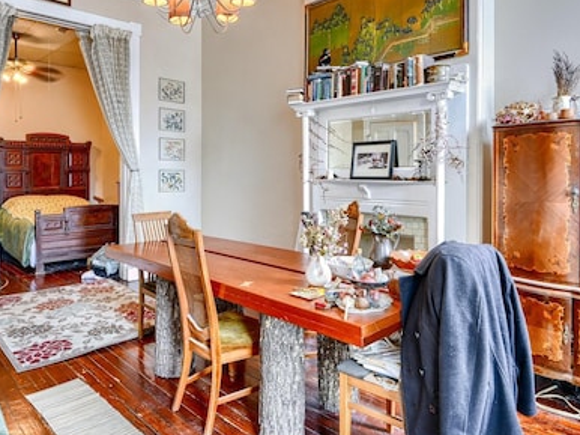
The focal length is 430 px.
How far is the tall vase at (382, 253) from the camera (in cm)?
234.7
